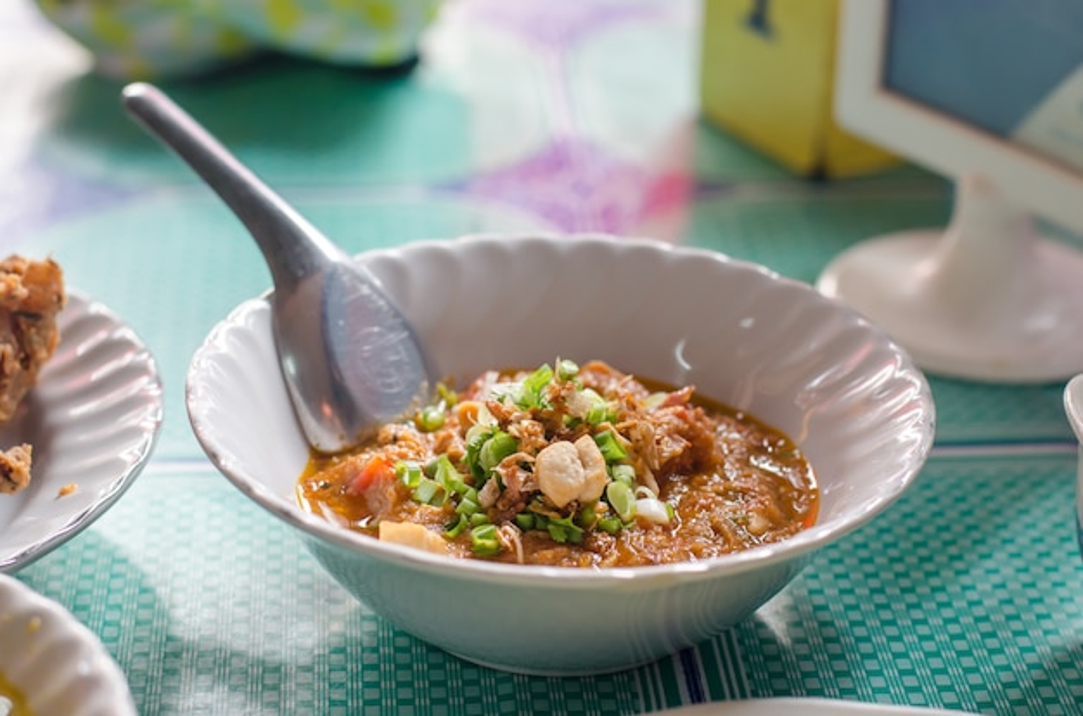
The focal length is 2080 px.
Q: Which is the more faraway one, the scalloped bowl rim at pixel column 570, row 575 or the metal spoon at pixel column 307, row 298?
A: The metal spoon.
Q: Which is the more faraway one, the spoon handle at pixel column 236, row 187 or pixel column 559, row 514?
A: The spoon handle at pixel column 236, row 187.
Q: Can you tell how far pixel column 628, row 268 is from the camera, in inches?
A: ~21.2 inches.
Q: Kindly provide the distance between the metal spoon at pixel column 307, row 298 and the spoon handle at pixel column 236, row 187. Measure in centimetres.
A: ~4.1 centimetres.
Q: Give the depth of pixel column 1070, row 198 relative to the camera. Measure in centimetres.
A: ~56.8 centimetres.
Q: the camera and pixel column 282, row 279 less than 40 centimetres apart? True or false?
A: False.
